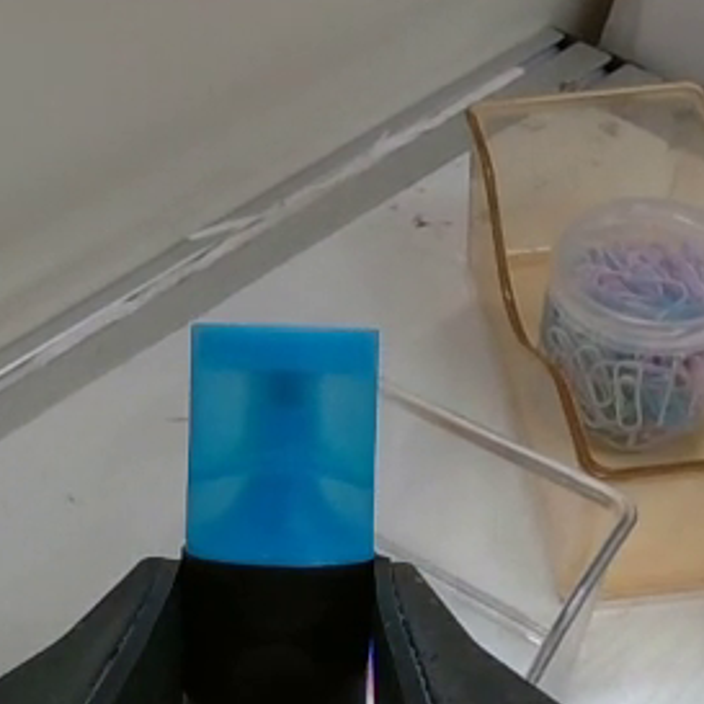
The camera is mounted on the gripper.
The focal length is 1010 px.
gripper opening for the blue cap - 1 in
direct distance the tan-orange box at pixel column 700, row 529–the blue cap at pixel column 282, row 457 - 6 in
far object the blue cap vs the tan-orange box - the tan-orange box
